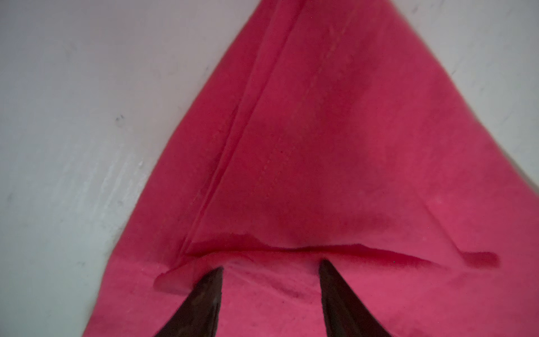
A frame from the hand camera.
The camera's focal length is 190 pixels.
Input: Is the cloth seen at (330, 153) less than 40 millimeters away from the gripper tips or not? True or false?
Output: False
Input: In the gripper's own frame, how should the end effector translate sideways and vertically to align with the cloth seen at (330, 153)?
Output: 28 millimeters to the right and 54 millimeters up
